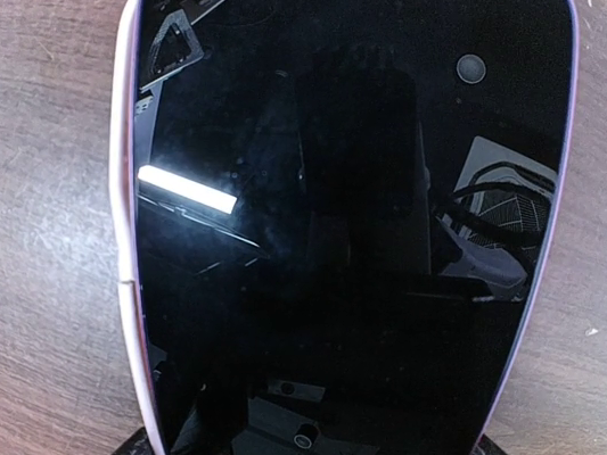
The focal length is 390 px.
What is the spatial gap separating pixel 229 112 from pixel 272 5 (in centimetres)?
2.3

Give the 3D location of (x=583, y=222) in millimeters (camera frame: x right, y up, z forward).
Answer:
(70, 2, 79)

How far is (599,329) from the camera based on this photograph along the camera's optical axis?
3.37 inches

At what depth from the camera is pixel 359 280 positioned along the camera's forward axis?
78mm

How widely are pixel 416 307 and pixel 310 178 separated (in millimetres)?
35

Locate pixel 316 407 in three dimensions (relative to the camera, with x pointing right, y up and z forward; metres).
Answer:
(0.003, -0.042, 0.083)

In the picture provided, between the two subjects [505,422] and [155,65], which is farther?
[505,422]

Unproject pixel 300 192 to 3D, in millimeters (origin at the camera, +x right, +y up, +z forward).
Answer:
(-1, 7, 75)

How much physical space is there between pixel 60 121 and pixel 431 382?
0.342ft

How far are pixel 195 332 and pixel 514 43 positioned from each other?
94 mm

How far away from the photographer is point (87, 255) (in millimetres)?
79

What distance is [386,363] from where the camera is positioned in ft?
0.266

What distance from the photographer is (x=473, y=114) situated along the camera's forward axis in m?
0.072

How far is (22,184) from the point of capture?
0.075 meters

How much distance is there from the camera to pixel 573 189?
7.7 cm

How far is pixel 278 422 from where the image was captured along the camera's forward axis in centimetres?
8.4

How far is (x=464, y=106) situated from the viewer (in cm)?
7.2

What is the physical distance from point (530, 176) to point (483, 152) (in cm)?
1.4

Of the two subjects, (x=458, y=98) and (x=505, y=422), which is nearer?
(x=458, y=98)

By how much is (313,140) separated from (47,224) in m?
0.065
